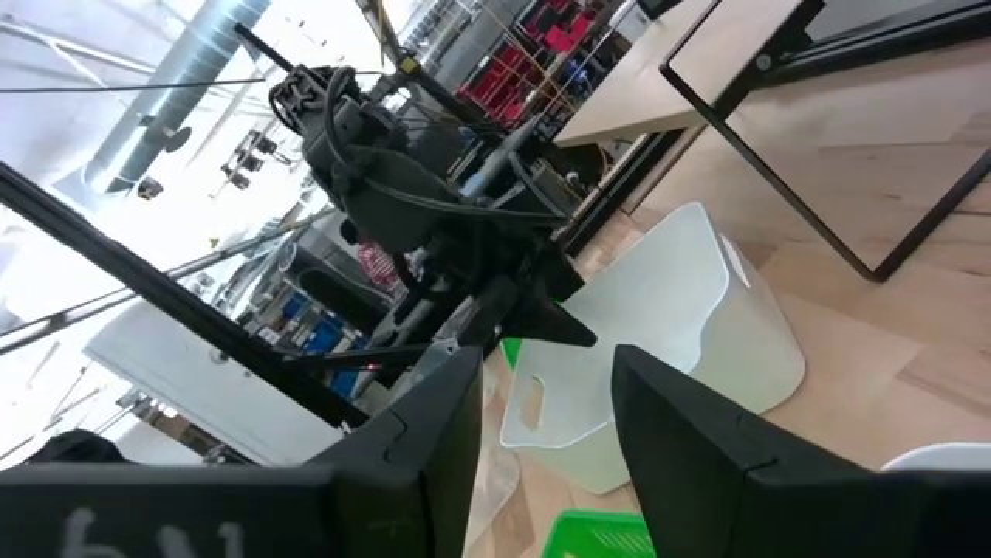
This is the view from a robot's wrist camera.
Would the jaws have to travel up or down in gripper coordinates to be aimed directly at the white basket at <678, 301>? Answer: down
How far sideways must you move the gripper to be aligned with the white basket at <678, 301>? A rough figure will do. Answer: right: 13 cm
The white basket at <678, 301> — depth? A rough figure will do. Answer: 38 cm
